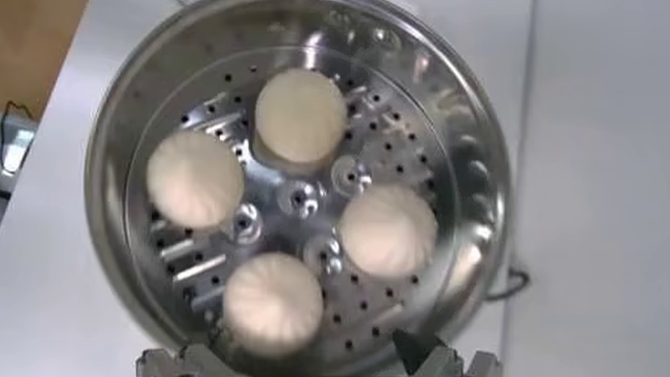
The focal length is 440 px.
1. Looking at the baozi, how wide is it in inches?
2.9 in
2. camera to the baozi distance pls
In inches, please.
13.4 in
